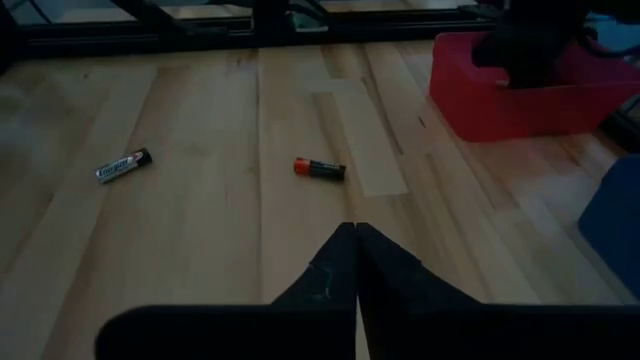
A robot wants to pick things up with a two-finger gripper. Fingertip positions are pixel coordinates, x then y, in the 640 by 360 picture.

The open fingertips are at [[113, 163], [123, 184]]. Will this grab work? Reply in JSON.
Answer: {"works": true}

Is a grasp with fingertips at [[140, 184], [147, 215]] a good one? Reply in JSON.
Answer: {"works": false, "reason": "misses"}

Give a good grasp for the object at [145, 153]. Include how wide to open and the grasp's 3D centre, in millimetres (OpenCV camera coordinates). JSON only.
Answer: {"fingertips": [[114, 194], [118, 157]], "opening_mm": 52, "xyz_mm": [-194, -6, 301]}

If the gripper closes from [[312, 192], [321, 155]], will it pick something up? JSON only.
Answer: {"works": true}

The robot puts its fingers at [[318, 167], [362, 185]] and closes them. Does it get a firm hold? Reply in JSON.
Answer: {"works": false, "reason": "finger_hits_object"}

